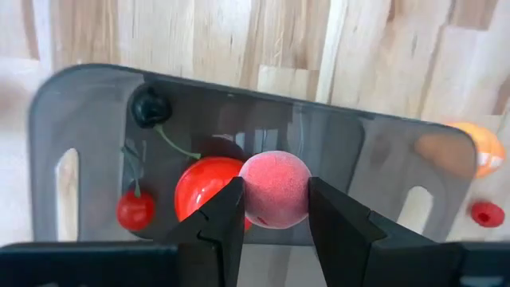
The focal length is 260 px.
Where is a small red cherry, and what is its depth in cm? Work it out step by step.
Position in the image: (135, 210)
Edge pixels: (135, 194), (135, 230)
Apparent size = 230 - 194 = 36 px
Real size: about 2.4 cm
Depth = focal length * real size / apparent size = 260 * 2.4 / 36 = 17.3 cm
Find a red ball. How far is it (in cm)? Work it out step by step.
Position in the image: (202, 187)
Edge pixels: (174, 204), (229, 157)
Apparent size = sqrt((229 - 174)^2 + (204 - 157)^2) = 72 px
Real size: about 4.5 cm
Depth = focal length * real size / apparent size = 260 * 4.5 / 72 = 16.2 cm
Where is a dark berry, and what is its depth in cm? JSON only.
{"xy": [151, 106], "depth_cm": 15.1}
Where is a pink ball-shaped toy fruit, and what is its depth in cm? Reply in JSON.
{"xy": [275, 190], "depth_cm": 9.9}
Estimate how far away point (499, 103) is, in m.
0.220
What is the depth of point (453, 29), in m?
0.193
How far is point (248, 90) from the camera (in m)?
0.180
